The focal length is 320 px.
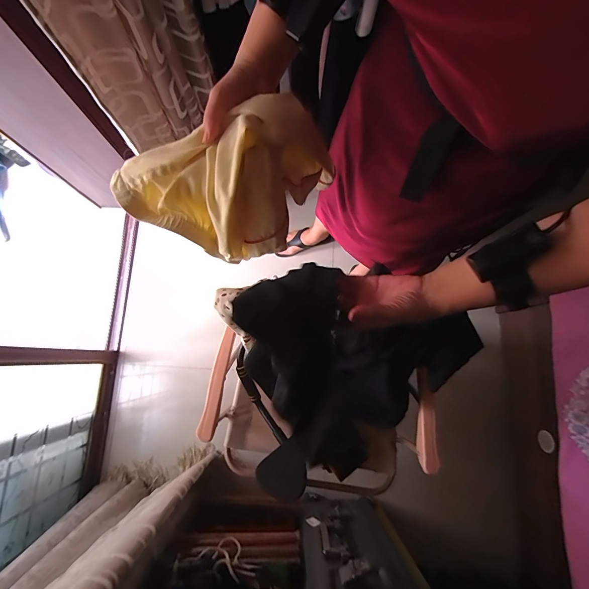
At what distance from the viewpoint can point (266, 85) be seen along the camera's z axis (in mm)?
405

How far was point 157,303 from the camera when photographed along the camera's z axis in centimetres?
138.3

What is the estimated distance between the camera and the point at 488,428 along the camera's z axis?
3.955 feet

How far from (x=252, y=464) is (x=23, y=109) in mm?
1238

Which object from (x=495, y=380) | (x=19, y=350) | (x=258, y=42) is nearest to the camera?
(x=258, y=42)

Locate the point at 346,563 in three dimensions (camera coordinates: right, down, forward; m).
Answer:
(0.119, 0.617, 0.738)

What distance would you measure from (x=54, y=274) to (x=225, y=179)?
5.724 feet

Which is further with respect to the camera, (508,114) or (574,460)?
(574,460)

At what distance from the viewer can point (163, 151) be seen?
392 millimetres

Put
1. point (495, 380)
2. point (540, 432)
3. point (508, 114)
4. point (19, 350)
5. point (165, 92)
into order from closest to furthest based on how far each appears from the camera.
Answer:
point (508, 114)
point (165, 92)
point (19, 350)
point (540, 432)
point (495, 380)

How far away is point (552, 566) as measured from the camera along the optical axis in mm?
932

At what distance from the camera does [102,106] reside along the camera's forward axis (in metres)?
0.622

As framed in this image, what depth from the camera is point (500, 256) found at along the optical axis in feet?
1.082

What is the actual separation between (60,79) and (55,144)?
0.486 m

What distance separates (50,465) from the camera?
0.964m

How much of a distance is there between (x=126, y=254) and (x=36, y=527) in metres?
0.943

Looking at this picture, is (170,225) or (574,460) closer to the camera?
(170,225)

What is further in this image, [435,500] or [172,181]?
[435,500]

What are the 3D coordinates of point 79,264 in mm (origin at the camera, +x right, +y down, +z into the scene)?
(-1186, -165, 1770)

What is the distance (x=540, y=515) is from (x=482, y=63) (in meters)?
1.327

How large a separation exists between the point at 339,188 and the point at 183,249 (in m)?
0.937

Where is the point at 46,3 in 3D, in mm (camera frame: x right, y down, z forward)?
(-382, -449, 495)

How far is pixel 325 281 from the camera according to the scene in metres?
0.441
